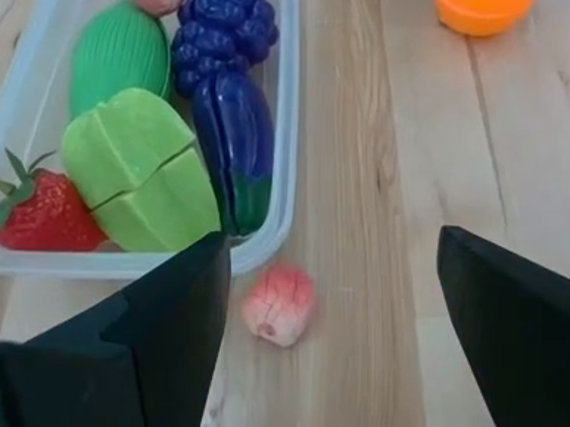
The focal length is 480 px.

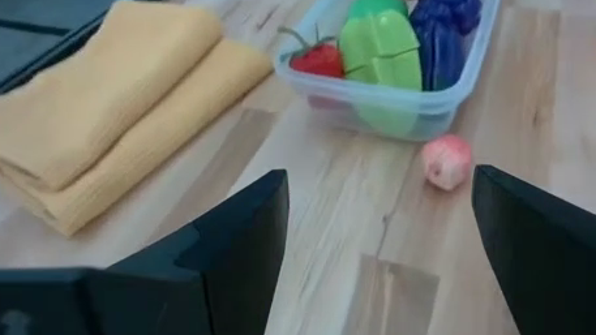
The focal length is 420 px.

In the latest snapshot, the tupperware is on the right.
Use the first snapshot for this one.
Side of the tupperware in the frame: left.
